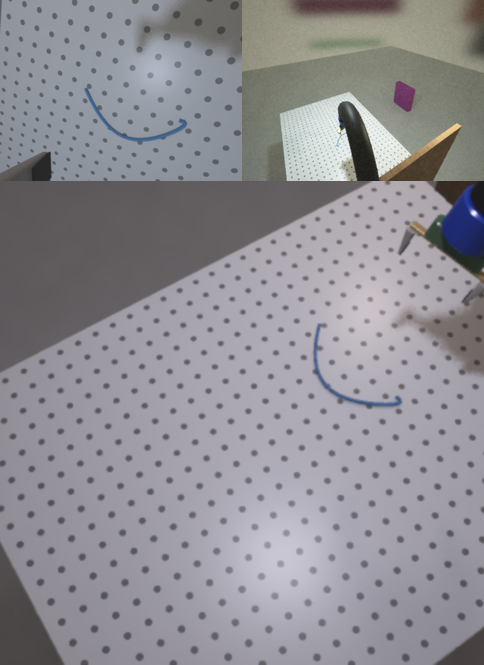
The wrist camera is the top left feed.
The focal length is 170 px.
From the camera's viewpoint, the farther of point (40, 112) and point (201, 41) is point (40, 112).
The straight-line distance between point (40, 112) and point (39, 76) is 84 millimetres.
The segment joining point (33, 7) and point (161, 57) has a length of 250 millimetres.
